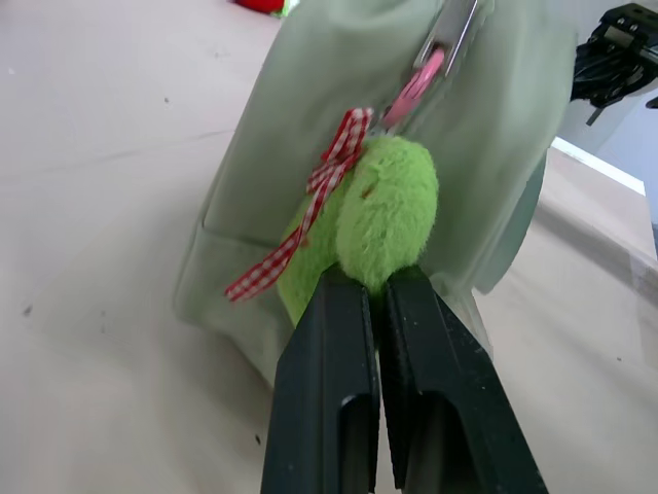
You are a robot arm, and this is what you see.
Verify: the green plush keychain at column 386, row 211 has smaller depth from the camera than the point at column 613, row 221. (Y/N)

Y

